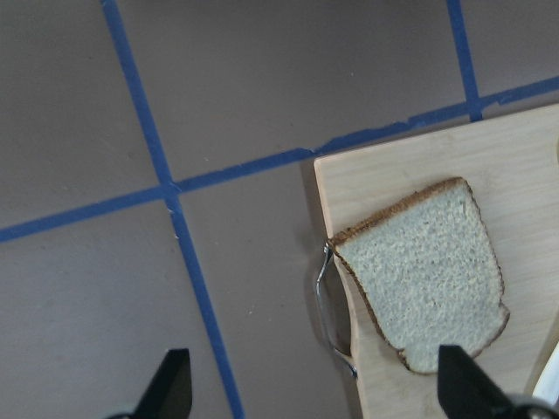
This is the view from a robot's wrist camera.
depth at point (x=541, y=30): 302 mm
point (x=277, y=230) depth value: 312 mm
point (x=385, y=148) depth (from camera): 299 mm
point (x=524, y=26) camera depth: 300 mm
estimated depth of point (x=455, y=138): 301 mm
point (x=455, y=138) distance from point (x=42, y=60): 300 mm
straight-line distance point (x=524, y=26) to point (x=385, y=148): 139 mm
